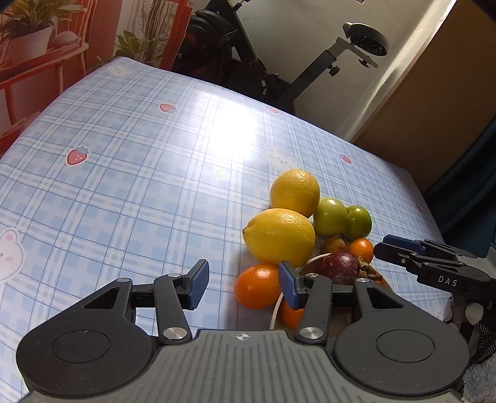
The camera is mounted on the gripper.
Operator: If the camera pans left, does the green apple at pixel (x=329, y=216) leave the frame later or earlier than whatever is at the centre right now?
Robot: earlier
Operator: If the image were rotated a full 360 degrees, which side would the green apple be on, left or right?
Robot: right
